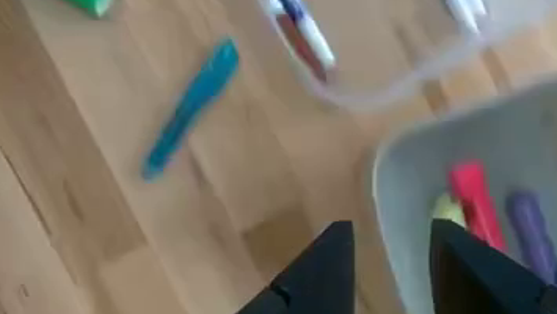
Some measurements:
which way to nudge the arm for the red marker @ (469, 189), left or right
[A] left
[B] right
[B] right
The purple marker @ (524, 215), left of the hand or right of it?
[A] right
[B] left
[A] right
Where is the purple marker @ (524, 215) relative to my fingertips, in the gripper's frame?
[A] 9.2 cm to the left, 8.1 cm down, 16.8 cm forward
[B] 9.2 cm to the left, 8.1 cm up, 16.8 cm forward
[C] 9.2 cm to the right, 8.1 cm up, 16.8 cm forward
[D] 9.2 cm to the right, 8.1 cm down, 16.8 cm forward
[D] 9.2 cm to the right, 8.1 cm down, 16.8 cm forward
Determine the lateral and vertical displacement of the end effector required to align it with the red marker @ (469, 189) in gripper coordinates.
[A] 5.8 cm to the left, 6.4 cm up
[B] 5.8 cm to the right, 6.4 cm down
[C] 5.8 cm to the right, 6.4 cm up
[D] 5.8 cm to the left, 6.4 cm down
[B] 5.8 cm to the right, 6.4 cm down
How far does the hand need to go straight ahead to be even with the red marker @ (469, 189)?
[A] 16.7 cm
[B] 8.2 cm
[A] 16.7 cm
